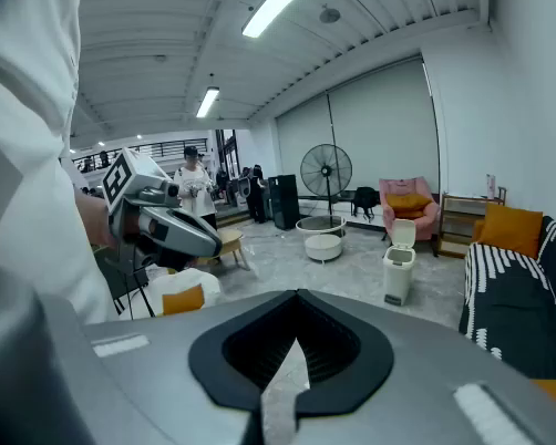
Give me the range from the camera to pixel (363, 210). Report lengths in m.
2.50

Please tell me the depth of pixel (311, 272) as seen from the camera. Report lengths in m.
1.77

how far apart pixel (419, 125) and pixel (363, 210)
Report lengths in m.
1.55

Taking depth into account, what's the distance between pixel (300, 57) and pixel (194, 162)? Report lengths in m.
2.31

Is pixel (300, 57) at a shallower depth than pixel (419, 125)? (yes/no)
no

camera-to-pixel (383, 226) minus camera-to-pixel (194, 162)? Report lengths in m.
0.34

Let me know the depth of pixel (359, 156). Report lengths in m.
2.49

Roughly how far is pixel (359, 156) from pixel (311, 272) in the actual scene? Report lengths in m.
2.10

